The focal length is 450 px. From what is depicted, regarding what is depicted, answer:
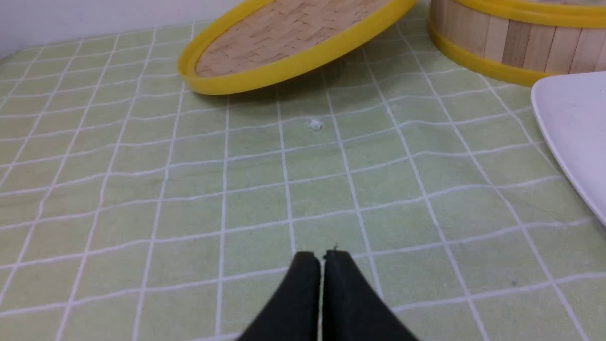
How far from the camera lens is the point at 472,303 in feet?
0.833

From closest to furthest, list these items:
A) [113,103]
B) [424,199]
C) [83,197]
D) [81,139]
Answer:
[424,199], [83,197], [81,139], [113,103]

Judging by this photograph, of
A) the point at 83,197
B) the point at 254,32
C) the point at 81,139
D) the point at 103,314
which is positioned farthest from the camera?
the point at 254,32

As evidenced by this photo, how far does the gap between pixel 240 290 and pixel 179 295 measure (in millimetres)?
38

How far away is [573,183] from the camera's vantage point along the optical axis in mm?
285

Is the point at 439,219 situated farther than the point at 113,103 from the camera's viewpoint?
No

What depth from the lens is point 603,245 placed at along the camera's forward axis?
0.269 m

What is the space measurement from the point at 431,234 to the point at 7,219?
313mm

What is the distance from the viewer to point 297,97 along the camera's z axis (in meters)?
0.432

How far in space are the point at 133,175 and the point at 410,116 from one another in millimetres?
233

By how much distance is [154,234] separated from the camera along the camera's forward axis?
12.68 inches

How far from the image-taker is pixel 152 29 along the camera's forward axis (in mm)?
591

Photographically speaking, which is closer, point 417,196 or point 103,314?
point 103,314

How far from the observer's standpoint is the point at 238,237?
0.311 m

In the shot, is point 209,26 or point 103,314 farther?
point 209,26

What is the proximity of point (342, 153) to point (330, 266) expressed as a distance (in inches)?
10.35

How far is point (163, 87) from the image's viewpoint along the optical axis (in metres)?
0.477

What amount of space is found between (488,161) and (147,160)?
27.3 centimetres

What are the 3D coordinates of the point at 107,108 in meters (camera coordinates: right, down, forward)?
(-0.194, -0.062, 0.457)

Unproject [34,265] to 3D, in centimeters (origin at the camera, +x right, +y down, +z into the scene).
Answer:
(-18.2, 6.4, 31.4)

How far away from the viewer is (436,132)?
0.366 m

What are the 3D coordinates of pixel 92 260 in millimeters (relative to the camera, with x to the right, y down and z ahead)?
(-142, 61, 311)

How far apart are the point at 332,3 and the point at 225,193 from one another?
0.859ft
